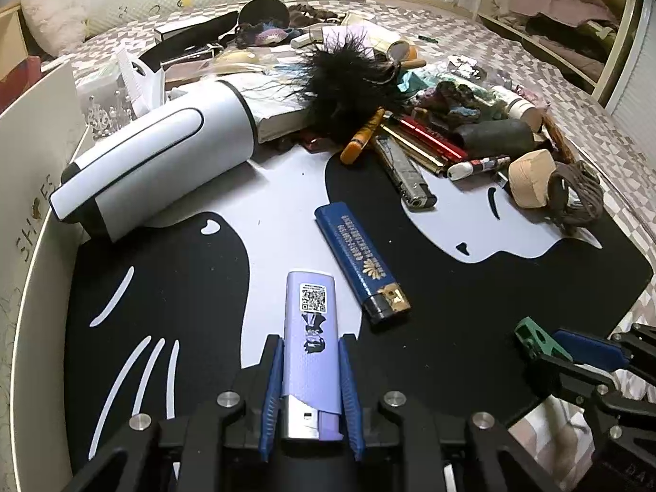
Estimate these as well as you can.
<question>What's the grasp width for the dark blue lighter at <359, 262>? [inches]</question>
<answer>roughly 0.9 inches</answer>
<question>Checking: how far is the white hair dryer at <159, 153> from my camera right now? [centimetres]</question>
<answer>Depth: 14.5 centimetres.</answer>
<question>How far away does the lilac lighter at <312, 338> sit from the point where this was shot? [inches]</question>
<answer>Roughly 4.6 inches from the viewpoint.</answer>
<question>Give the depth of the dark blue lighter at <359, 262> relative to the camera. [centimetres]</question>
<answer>Roughly 15.2 centimetres from the viewpoint.</answer>
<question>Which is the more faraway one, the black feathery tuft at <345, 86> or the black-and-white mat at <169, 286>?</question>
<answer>The black feathery tuft is the more distant one.</answer>
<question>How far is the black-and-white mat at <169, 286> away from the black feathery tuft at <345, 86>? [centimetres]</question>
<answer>Best guess: 20.1 centimetres.</answer>
